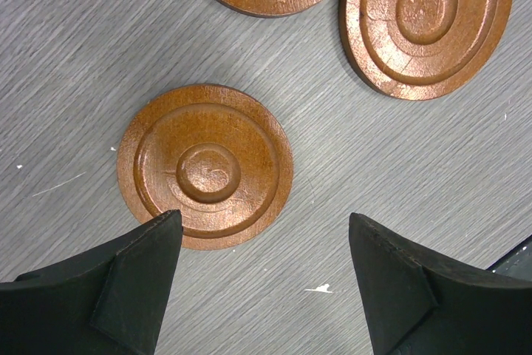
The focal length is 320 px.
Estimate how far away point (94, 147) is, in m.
0.20
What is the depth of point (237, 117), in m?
0.20
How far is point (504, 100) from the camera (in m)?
0.23
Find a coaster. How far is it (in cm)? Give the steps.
Pixel: (205, 163)
Edge pixels: (130, 122), (281, 208)
Span in the image = √((281 − 130)² + (208 − 122)²) = 174 px
Actual span ≈ 10.9 cm
Depth = focal length × actual span ÷ span in the image = 320 × 10.9 ÷ 174 = 20.0 cm
